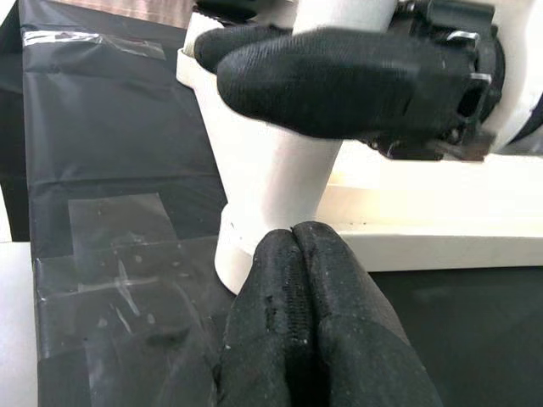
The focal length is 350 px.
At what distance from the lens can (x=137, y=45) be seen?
0.480 meters

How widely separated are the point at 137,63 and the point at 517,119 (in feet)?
1.381

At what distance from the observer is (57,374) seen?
12.0 cm

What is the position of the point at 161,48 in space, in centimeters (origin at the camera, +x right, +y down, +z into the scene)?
(-16.6, -22.6, 49.8)

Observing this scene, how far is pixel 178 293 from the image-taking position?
0.543ft

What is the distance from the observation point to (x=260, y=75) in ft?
0.253

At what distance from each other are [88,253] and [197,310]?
62mm

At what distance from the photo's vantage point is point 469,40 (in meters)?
0.104

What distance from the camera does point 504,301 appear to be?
0.236 meters

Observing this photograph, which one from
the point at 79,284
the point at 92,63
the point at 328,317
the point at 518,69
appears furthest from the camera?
the point at 92,63

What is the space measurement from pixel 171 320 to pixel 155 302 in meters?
0.013

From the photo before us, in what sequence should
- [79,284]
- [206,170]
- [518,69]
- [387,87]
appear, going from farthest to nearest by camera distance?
[206,170] > [79,284] > [518,69] > [387,87]

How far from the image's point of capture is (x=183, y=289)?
0.168m

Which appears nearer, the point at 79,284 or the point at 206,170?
the point at 79,284

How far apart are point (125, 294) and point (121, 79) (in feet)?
0.962

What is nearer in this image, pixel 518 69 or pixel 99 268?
pixel 518 69

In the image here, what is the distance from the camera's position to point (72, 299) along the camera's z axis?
14.5cm

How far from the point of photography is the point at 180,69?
39.5 cm

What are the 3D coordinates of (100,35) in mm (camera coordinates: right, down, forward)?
(-240, -231, 467)

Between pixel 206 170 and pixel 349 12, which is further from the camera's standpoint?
pixel 206 170

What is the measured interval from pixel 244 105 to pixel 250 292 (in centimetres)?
4.2

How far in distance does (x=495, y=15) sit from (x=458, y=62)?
0.035m

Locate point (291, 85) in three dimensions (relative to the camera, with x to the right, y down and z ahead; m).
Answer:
(0.003, -0.027, 0.079)
